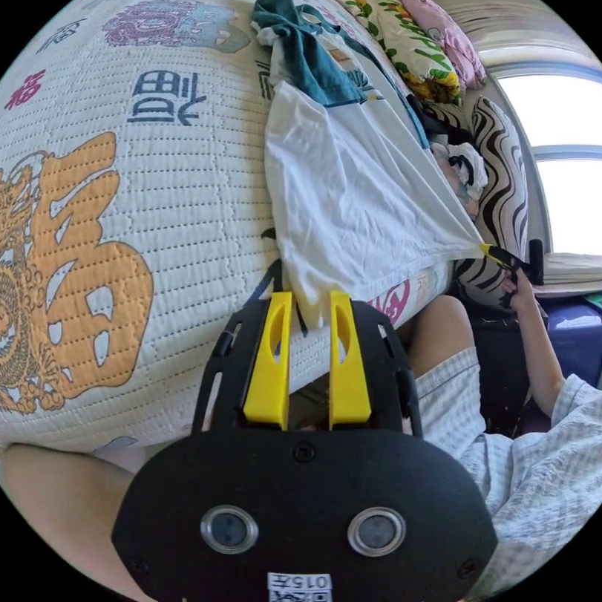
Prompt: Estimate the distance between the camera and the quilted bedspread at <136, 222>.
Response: About 99 mm from the camera.

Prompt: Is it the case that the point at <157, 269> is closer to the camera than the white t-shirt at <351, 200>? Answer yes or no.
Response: Yes.

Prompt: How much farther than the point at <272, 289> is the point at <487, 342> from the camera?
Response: The point at <487, 342> is farther by 324 mm.

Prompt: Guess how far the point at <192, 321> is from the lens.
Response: The depth is 126 mm.

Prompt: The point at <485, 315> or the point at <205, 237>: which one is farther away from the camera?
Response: Looks like the point at <485, 315>.

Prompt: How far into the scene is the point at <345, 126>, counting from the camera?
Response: About 195 mm from the camera.

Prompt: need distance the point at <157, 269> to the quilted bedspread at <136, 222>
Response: ~33 mm

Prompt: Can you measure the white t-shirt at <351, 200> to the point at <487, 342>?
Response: ~648 mm

